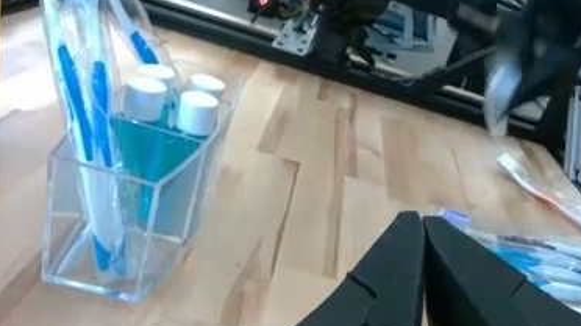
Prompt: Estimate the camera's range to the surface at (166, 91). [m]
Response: Maybe 0.33 m.

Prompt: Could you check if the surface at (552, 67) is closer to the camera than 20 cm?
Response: no

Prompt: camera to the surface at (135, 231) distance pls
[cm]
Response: The depth is 30 cm.

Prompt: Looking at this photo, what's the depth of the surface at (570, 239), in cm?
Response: Depth: 50 cm.

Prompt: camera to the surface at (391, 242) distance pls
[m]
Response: Its depth is about 0.09 m.

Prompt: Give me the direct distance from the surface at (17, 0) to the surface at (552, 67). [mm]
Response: Looks like 608 mm.

